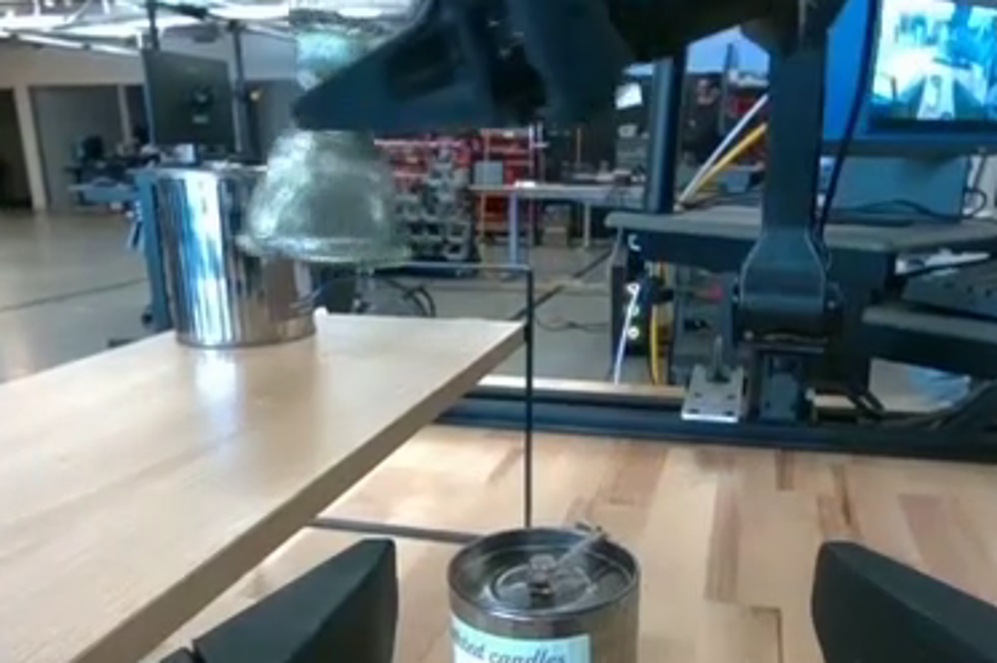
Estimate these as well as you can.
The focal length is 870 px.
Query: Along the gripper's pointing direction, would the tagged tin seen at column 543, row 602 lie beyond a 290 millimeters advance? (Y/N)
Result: N
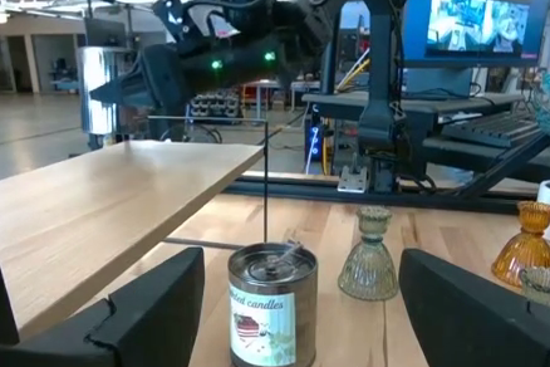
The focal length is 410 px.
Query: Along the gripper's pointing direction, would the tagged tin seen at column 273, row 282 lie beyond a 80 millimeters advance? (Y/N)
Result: Y
